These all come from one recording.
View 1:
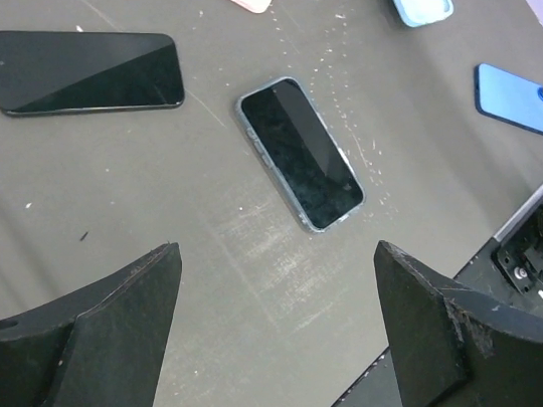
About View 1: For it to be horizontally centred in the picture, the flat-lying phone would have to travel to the right.
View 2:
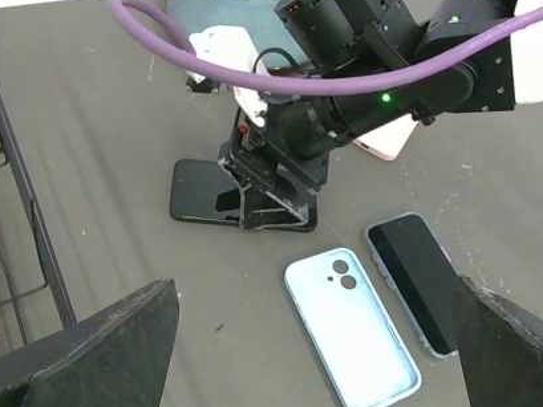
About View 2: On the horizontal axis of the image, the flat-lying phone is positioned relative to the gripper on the right.
